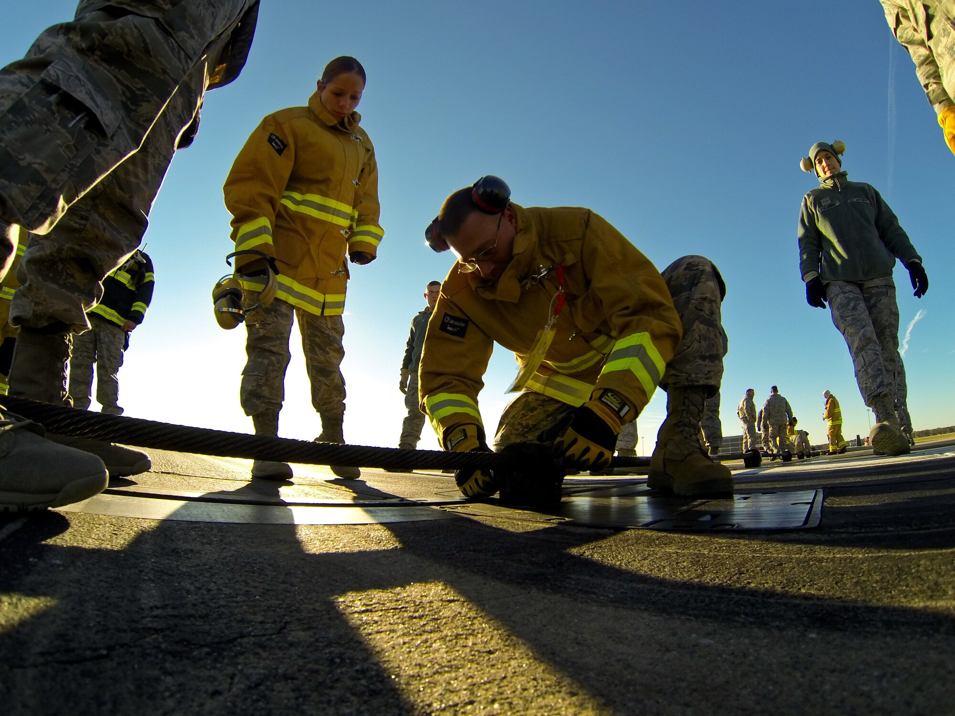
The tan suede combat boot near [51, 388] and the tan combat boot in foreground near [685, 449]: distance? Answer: Close to 131 cm.
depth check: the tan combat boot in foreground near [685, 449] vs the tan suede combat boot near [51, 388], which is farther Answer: I'd go with the tan combat boot in foreground.
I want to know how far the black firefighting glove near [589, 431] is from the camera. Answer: It's roughly 126 cm from the lens.
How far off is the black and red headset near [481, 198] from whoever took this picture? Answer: That's 154 cm.
